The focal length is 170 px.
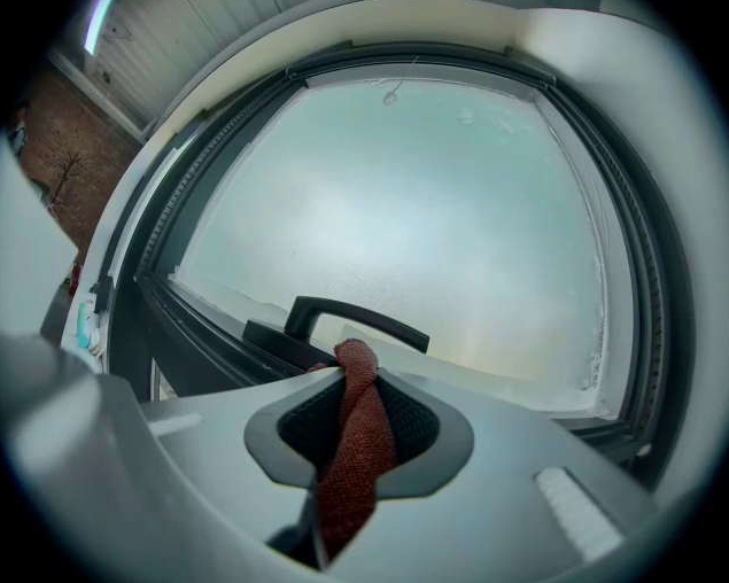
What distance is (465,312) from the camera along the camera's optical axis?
15.9cm

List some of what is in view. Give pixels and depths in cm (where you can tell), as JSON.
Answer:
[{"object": "black window handle", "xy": [362, 312]}, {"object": "dark red cloth", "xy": [351, 445], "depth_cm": 7.5}]

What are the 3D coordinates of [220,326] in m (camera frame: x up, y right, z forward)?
(-0.039, -0.157, 0.157)

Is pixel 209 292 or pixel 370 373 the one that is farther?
pixel 209 292

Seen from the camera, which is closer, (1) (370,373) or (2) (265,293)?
(1) (370,373)

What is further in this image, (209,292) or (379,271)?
(209,292)

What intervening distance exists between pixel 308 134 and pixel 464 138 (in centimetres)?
30.9

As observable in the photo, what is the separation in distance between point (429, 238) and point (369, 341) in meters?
0.130

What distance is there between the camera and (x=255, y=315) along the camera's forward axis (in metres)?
0.202

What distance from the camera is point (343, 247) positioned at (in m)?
0.199

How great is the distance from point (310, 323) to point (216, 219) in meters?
0.335

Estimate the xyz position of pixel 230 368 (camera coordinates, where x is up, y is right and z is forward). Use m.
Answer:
(-0.063, -0.108, 0.113)

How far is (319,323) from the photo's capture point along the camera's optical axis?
0.597ft

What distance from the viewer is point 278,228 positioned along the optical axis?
0.748 ft

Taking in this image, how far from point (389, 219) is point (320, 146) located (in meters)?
0.226

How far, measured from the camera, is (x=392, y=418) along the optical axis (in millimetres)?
82

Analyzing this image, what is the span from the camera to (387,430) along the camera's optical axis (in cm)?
8.0

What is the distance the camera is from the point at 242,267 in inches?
8.91
